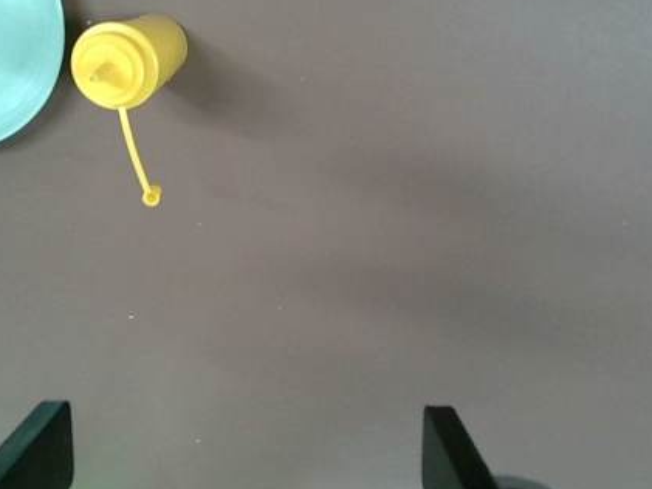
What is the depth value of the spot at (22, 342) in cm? The camera is 54.0 centimetres from the spot at (22, 342).
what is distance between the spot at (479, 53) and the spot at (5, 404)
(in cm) Straight line: 53.4 centimetres.
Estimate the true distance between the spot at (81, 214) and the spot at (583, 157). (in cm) They're about 42.6 centimetres apart.
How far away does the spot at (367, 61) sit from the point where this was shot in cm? Maybe 46.1 centimetres.
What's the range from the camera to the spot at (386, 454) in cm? It's about 62.9 centimetres away.
